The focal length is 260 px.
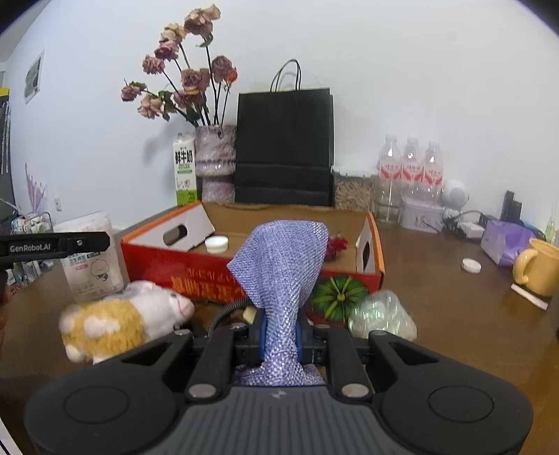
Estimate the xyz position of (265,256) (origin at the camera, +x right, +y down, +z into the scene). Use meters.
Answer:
(-0.009, 0.002, 0.148)

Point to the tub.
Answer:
(93, 259)

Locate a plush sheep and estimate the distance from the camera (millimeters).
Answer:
(122, 319), 169 millimeters

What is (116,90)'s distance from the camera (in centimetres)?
78.9

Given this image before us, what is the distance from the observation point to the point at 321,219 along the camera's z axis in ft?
1.483

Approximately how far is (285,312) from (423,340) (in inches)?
8.20

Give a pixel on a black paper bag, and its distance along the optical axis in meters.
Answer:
(284, 147), 0.618 meters

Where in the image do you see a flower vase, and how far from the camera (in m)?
(214, 161), 0.672 m

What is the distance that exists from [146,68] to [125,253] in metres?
0.583

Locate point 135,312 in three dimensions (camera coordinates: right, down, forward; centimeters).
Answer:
(-11.8, 4.8, 18.4)

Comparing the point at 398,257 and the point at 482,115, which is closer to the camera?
the point at 398,257

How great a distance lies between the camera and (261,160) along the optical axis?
2.127ft

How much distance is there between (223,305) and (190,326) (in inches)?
2.04

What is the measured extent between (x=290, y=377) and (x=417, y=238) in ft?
1.725

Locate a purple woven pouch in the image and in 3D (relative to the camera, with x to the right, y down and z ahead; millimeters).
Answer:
(280, 266), at (0, 8, 139)

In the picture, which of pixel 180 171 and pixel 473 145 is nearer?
pixel 473 145

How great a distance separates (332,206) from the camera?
650mm

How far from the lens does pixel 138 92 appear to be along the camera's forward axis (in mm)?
584

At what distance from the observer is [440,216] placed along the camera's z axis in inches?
21.39

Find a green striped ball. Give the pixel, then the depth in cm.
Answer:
(337, 296), 24.7 cm

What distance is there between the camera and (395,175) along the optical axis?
1.986ft

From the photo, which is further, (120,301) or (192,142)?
(192,142)

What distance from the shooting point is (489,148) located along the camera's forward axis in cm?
52.7
